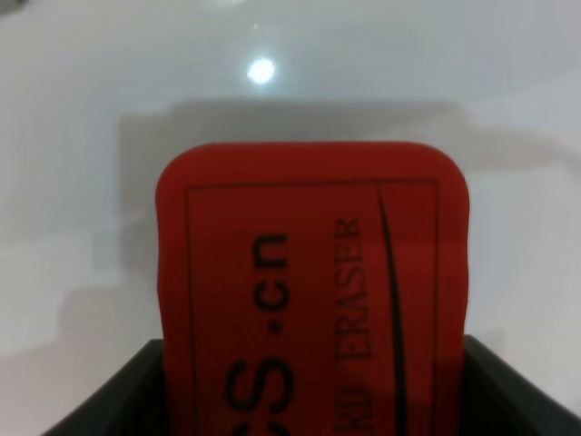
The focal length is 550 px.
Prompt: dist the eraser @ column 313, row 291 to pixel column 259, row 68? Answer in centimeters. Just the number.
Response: 6.7

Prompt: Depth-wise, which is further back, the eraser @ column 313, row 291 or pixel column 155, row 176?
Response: pixel column 155, row 176

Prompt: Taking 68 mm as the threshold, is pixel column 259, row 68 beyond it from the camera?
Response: Yep

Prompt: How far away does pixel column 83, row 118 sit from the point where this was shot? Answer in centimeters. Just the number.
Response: 13.3

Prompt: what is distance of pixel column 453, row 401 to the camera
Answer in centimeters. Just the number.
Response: 9.4

